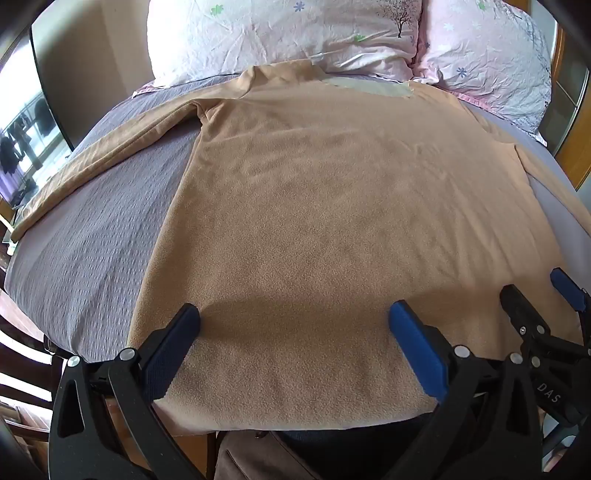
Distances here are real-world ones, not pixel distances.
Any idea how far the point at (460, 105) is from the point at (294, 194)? The Euclidean distance from the point at (460, 105) to the point at (294, 194) measures 374 mm.
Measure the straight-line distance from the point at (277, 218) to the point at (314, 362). The segment joining the point at (277, 218) and the point at (314, 362) has a length of 86 mm.
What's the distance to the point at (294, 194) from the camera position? The range from the camera to the point at (294, 194) is 151 mm.
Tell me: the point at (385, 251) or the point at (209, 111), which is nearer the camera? Checking the point at (385, 251) against the point at (209, 111), the one with less depth is the point at (385, 251).
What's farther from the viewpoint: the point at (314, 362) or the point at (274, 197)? For the point at (314, 362) versus the point at (274, 197), the deeper object is the point at (274, 197).
